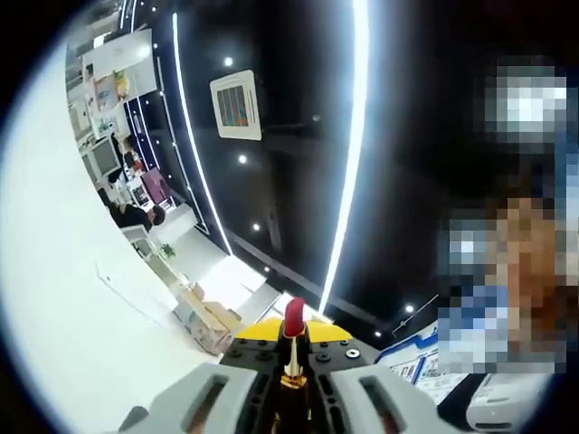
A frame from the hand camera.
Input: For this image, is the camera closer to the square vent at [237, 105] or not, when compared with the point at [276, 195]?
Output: yes
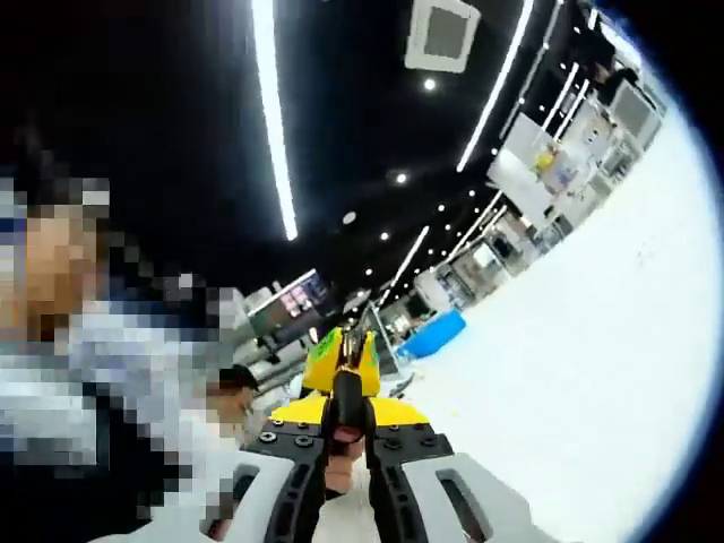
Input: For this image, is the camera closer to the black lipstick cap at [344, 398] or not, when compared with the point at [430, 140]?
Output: yes
